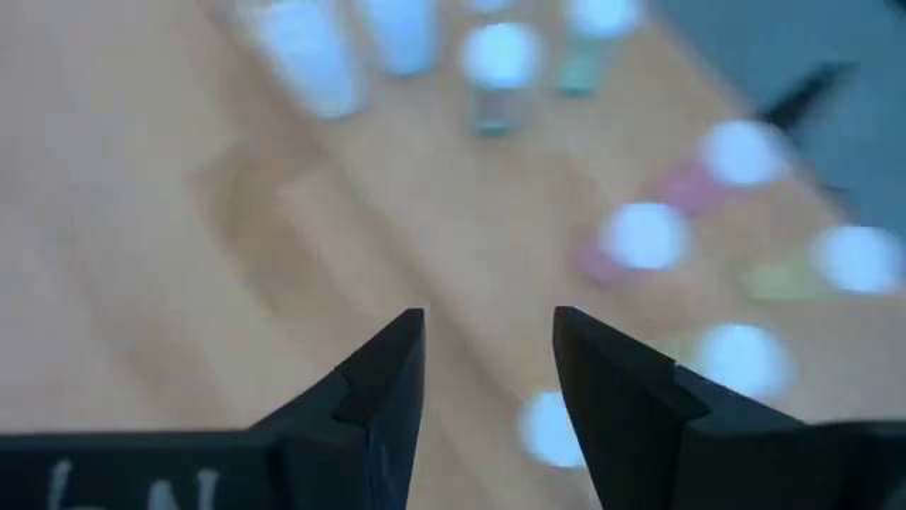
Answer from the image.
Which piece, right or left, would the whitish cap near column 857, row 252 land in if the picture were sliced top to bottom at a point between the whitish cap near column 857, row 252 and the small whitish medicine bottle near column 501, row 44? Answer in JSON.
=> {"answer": "right"}
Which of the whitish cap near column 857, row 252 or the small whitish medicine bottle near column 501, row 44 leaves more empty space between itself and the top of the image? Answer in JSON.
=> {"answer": "the whitish cap"}
